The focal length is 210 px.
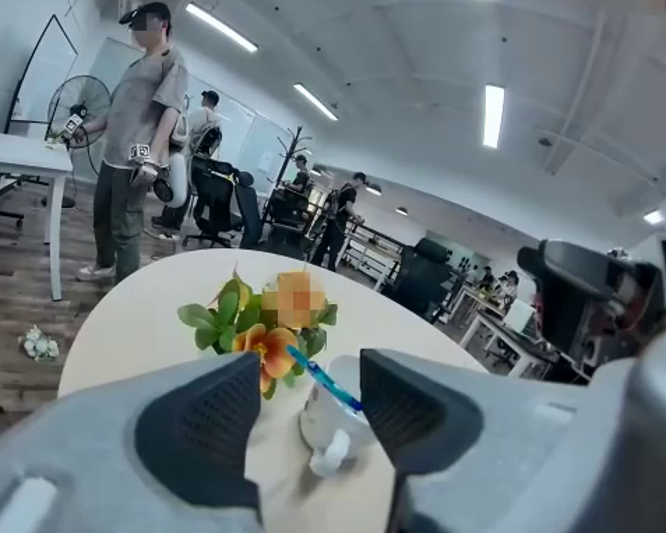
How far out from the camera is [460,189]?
3.743 metres

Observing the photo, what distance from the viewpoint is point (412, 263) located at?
6.996ft

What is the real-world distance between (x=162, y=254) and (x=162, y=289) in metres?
1.857

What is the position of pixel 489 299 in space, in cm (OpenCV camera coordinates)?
(334.3, 73.2, 402.5)

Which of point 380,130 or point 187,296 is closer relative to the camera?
point 187,296

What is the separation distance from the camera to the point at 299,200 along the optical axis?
2154 mm

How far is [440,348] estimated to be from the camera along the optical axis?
72.4 centimetres

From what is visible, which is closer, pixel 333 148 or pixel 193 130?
pixel 193 130

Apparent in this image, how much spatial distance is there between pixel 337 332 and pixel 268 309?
0.382m

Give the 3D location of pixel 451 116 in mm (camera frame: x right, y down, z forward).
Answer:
(2365, -2845, 3281)

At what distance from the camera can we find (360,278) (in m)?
4.414

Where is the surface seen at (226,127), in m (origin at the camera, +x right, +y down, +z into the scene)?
(-2.076, -2.770, 3.382)

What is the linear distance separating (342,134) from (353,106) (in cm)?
87.2

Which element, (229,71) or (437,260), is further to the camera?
(229,71)

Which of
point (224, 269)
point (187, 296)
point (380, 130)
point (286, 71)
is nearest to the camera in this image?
point (187, 296)

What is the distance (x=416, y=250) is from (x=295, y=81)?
4.570m

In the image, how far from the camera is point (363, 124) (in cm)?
464.9

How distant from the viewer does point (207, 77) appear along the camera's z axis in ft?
8.422

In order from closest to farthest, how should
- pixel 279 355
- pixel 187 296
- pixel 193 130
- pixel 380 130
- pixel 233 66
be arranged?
pixel 279 355 < pixel 187 296 < pixel 193 130 < pixel 233 66 < pixel 380 130

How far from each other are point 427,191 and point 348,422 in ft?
15.341

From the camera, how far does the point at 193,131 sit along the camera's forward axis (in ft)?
5.793

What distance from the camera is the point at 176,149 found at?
0.999 m

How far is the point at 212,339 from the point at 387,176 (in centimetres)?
498.8
